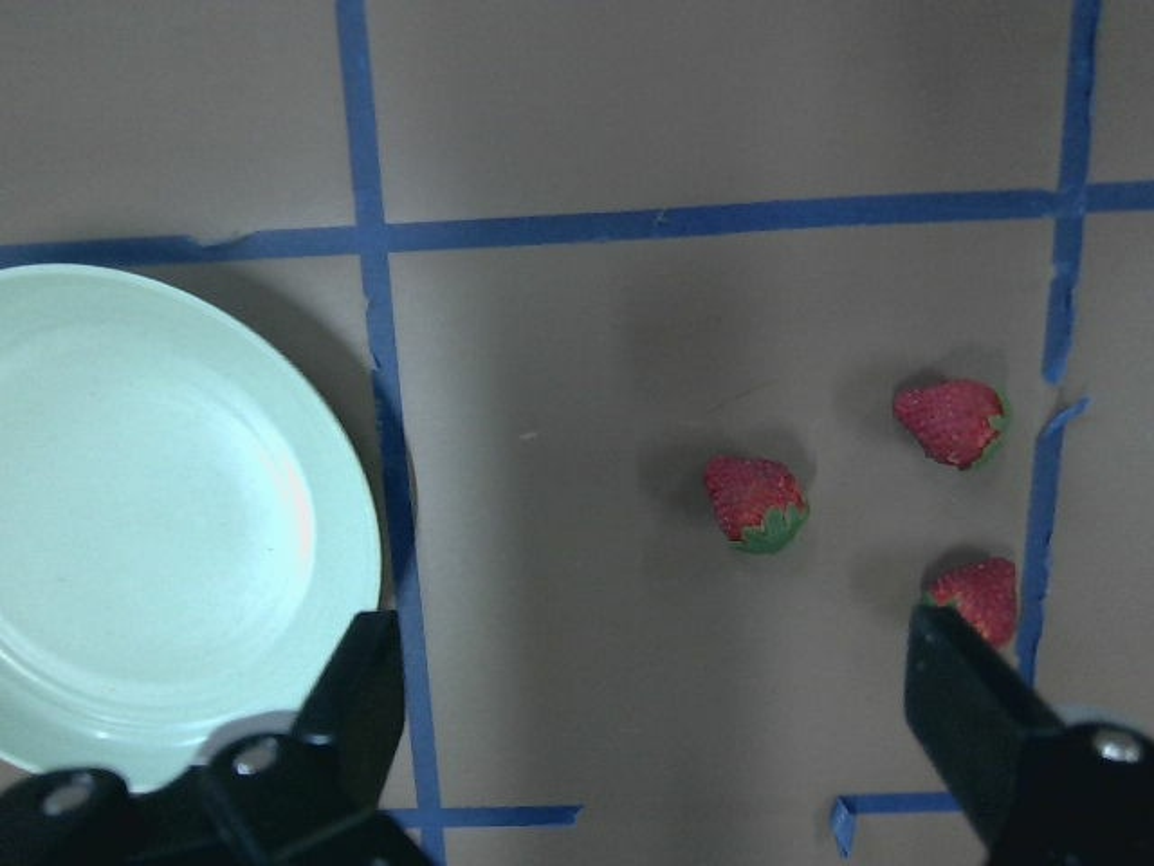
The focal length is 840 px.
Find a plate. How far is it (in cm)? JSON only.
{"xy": [190, 536], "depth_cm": 31.1}
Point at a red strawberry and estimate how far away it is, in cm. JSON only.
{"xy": [760, 504], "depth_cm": 28.4}
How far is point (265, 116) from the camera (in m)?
0.280
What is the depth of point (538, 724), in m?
0.337
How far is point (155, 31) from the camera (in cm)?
27.4
